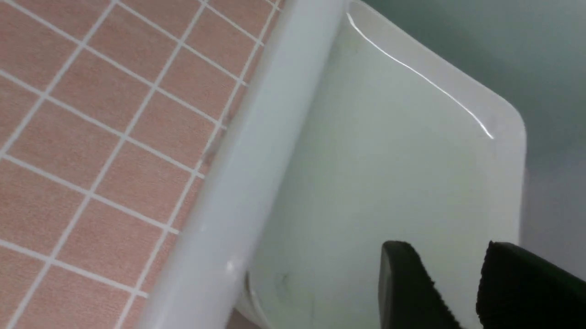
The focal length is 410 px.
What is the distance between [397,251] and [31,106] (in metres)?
0.194

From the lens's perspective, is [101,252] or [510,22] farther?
[510,22]

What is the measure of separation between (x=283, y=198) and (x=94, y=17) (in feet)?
0.493

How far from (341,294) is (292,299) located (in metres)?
0.049

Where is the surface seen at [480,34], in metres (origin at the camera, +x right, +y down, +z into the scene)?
(0.151, -0.110, 0.337)

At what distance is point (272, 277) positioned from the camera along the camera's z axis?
0.747 ft

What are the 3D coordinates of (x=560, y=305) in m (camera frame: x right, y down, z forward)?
(0.057, 0.029, 0.090)

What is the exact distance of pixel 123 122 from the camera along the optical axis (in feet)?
0.749

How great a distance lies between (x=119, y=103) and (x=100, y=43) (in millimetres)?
36

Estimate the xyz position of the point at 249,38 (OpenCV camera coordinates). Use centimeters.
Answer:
(-3.1, -9.1, 28.4)

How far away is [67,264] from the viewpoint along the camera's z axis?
0.656ft

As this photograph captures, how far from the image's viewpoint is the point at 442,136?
35.1cm

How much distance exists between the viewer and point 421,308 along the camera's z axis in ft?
0.289

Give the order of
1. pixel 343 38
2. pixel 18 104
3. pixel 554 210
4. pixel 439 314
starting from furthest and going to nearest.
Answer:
1. pixel 554 210
2. pixel 343 38
3. pixel 18 104
4. pixel 439 314

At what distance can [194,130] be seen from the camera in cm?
24.8

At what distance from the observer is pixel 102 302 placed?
8.04 inches

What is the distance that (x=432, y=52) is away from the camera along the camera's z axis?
33.8 centimetres

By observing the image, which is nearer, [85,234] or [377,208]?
[85,234]

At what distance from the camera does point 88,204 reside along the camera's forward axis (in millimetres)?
210

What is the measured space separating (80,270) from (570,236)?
0.418m

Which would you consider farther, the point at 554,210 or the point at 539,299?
the point at 554,210

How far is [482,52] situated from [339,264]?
221 millimetres

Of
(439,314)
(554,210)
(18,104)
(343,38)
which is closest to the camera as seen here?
(439,314)
